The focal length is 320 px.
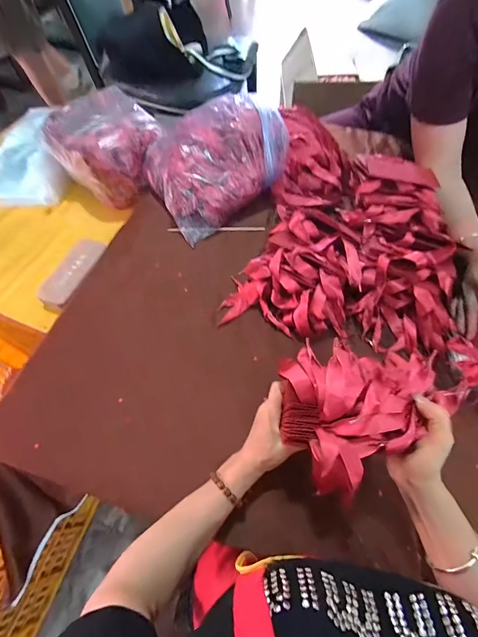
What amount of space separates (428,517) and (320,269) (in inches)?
13.52

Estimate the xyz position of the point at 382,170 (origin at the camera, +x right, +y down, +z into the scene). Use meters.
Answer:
(0.301, -0.309, 0.650)

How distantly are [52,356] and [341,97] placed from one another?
1272 millimetres

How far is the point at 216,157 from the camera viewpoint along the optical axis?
612 millimetres

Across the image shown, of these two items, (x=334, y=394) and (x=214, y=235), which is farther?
(x=214, y=235)

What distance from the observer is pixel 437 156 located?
0.688 meters

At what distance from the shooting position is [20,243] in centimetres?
75.6

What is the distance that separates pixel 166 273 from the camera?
0.614 m

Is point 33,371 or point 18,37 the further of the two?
point 18,37

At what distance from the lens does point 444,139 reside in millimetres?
663

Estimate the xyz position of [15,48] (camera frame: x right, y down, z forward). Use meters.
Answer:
(-0.862, -1.049, 1.282)

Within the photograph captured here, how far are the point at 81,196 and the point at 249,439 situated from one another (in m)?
0.731

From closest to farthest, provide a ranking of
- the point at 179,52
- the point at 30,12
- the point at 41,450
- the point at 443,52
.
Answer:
1. the point at 41,450
2. the point at 443,52
3. the point at 179,52
4. the point at 30,12

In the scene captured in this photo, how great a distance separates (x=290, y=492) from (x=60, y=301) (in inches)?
20.71

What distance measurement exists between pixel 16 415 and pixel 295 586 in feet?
1.409

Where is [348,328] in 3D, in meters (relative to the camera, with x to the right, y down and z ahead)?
(0.194, 0.017, 0.550)

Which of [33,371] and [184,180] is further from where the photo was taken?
[184,180]

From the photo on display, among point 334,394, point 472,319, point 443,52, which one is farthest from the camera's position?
point 443,52

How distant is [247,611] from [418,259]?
46.7 centimetres

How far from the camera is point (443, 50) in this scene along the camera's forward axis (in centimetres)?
58.7

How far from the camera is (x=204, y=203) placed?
0.620 m

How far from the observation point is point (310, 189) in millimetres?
687

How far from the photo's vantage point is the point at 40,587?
0.763 metres
